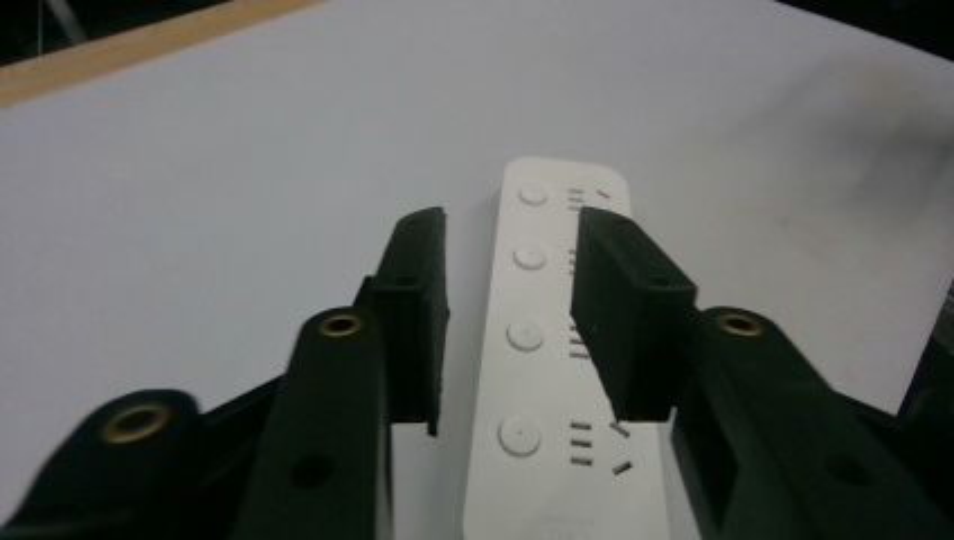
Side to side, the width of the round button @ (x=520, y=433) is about 1.5 cm.
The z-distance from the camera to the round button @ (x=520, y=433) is 17.6 cm.
